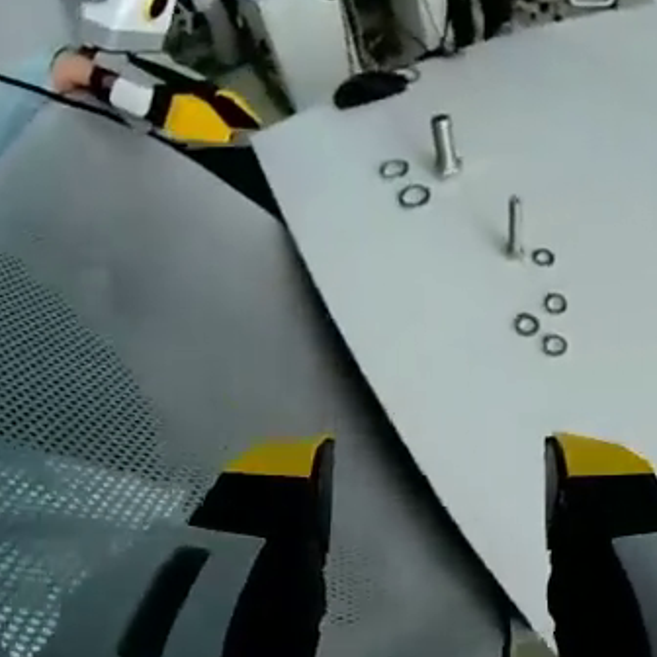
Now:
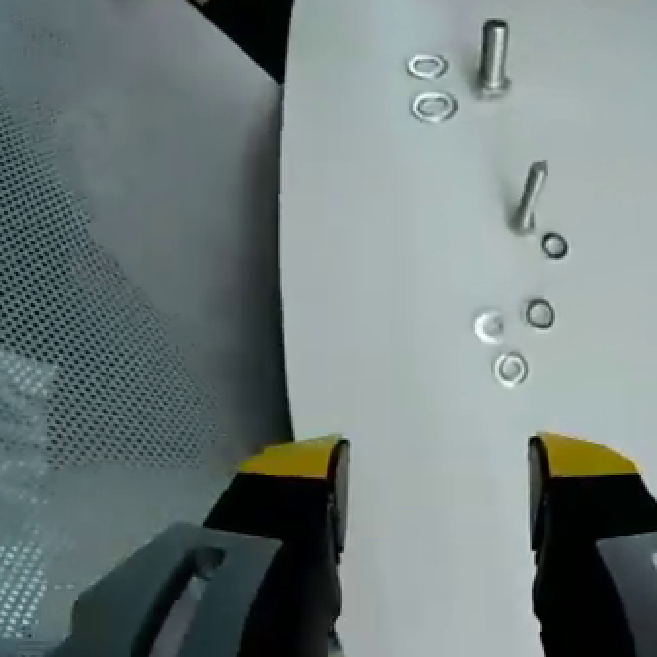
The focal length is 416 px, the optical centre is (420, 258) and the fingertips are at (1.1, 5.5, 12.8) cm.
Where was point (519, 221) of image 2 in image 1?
[511, 248]
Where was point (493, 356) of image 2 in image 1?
[537, 343]
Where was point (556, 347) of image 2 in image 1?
[580, 323]
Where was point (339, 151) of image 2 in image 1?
[355, 250]
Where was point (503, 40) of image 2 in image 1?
[448, 129]
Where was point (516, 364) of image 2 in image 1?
[556, 343]
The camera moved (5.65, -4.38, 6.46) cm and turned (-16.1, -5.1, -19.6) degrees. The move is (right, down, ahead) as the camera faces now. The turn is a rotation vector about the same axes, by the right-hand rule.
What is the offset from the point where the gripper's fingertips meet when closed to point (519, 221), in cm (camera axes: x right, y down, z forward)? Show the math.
Match in image 1: (511, 248)
Lens distortion: small
Corrected for the turn = (511, 248) rotated by (16.1, 5.1, 19.6) degrees = (573, 168)
Disparity in x = 573 - 519 = 54 px
Pixels from centre = 573 - 420 = 153 px
Depth = (focal length * move right - pixels from centre * move ahead) / disparity = (416 * 5.65 - 153 * 6.46) / 54 = (2350.4 - 988.38) / 54 = 1362.02 / 54 = 25.2 cm
Right of the camera = (x - centre x) * depth / focal length = (519 - 420) * 25.2 / 416 = 6.0 cm
Down from the camera = (y - centre y) * depth / focal length = (221 - 258) * 25.2 / 416 = -2.2 cm
From the fingertips = (right, down, depth) - fingertips = (6.0, -2.2, 25.2) - (1.1, 5.5, 12.8) = (4.9, -7.7, 12.4) cm
Would closing now pinch that exact spot? no
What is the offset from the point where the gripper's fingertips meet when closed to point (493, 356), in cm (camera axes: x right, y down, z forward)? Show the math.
Match in image 1: (537, 343)
Lens distortion: small
Corrected for the turn = (537, 343) rotated by (16.1, 5.1, 19.6) degrees = (558, 268)
Disparity in y = 268 - 356 = -88 px
Pixels from centre = 268 - 258 = 10 px
Depth = (focal length * move down - pixels from centre * move ahead) / disparity = (416 * (-4.38) - 10 * 6.46) / (-88) = (-1822.08 - 64.6) / (-88) = -1886.68 / (-88) = 21.4 cm
Right of the camera: about 3.9 cm
Down from the camera: about 5.2 cm
From the fingertips = (right, down, depth) - fingertips = (3.9, 5.2, 21.4) - (1.1, 5.5, 12.8) = (2.8, -0.3, 8.6) cm
Would closing now pinch that exact spot? no
